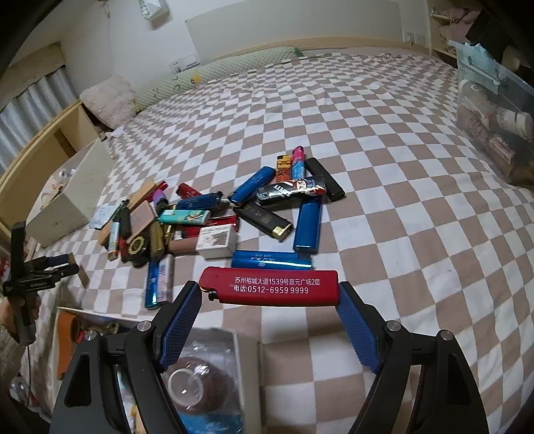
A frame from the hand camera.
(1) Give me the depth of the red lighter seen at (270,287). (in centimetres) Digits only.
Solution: 10.8
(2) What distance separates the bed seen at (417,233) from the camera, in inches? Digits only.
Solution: 6.9
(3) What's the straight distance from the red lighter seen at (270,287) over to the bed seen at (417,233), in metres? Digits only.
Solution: 0.170
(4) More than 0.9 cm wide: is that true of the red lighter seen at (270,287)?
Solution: Yes
